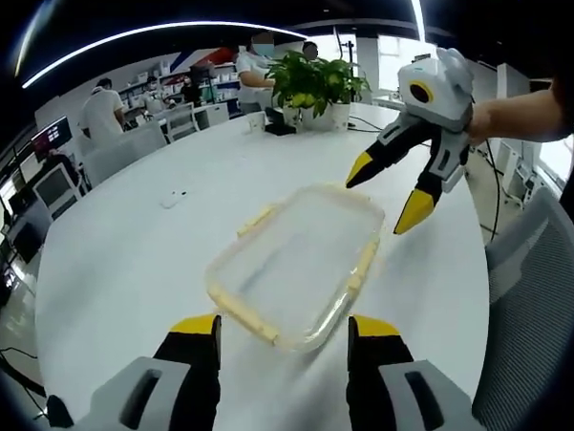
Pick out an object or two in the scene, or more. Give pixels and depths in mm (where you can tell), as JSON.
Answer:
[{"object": "counter", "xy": [125, 266], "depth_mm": 242}, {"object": "closed container", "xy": [296, 266]}]

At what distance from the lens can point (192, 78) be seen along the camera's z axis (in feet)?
11.236

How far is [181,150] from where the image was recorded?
69.7 centimetres

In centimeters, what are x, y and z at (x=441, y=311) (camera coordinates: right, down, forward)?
(18.0, 10.8, 16.3)

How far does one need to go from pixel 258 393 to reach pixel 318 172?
408 millimetres

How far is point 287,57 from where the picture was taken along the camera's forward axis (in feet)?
1.983

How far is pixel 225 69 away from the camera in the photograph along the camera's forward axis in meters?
4.425

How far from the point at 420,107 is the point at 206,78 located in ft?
16.281

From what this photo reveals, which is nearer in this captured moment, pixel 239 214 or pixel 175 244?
pixel 175 244

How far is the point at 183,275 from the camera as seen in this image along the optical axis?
232 millimetres

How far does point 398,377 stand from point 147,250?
0.349 m

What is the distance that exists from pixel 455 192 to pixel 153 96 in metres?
5.728

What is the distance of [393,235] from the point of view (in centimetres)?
26.7

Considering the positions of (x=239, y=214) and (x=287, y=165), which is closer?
(x=239, y=214)

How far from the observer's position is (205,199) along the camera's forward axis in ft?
1.237

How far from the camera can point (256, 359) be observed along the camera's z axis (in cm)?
15.0

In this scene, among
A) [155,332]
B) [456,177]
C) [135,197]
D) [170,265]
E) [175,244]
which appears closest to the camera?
[456,177]

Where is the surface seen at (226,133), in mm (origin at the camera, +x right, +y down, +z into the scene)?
(-264, -364, 815)
